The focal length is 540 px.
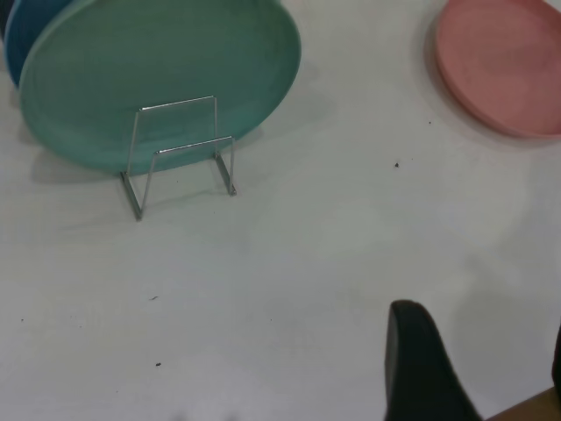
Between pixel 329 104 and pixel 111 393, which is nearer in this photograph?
pixel 111 393

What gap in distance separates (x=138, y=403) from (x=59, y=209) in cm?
13.8

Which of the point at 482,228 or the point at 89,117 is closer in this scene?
the point at 89,117

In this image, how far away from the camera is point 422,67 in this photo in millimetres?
497

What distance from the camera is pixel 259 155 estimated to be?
0.42 meters

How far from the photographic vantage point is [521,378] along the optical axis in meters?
0.40

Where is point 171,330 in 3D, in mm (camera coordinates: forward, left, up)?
(351, 75, -74)

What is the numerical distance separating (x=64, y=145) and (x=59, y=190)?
5.5 centimetres

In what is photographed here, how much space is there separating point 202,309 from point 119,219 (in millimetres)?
84

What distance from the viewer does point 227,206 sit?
0.39m

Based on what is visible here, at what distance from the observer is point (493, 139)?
1.589 ft

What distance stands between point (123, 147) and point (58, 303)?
107 mm

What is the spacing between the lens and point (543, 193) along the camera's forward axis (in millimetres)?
470

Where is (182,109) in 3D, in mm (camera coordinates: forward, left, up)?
(350, 68, 70)

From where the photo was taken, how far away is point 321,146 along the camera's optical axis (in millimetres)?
436

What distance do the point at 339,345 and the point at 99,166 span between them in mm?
202

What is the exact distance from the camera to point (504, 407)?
390mm

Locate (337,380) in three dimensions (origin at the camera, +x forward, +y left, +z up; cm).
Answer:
(36.6, -3.4, -11.1)

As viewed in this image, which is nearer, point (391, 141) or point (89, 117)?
point (89, 117)

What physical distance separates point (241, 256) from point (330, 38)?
0.23 metres

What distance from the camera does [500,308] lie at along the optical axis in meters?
0.42
